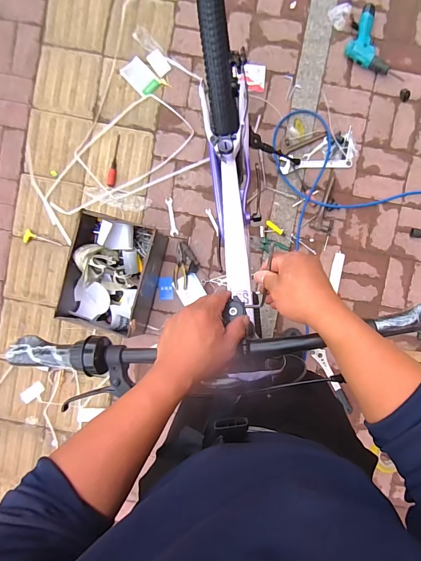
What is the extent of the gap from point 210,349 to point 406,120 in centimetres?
134.9

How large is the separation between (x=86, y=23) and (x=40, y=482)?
1.714 m

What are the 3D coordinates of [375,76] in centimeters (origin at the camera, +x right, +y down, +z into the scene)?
(65.7, -78.0, 132.2)

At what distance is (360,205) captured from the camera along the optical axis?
1285 millimetres

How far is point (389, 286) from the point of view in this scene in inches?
48.93

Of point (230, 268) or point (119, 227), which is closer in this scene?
point (230, 268)

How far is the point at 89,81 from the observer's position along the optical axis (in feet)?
5.047

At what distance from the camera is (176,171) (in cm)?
143.9

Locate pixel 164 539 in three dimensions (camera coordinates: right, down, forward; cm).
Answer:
(-3.2, 20.0, 24.9)

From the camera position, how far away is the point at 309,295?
0.394 metres

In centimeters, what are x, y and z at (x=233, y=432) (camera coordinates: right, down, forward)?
(3.0, 18.0, 38.0)

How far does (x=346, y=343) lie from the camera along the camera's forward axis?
14.23 inches

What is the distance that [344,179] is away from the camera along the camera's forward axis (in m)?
1.310

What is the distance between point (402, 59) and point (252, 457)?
5.171 feet

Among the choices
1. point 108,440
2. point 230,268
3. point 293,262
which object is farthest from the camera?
point 230,268

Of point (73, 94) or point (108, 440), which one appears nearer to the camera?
point (108, 440)

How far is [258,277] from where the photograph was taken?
47.8 centimetres

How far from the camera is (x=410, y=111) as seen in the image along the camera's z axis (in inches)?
50.51

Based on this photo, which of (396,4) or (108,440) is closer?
(108,440)

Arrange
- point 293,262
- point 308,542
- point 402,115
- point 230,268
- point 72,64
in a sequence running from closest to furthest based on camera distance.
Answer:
1. point 308,542
2. point 293,262
3. point 230,268
4. point 402,115
5. point 72,64

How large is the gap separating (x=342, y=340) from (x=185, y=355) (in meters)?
0.193

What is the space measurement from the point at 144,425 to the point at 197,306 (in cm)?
15.6

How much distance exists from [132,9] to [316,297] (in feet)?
5.220
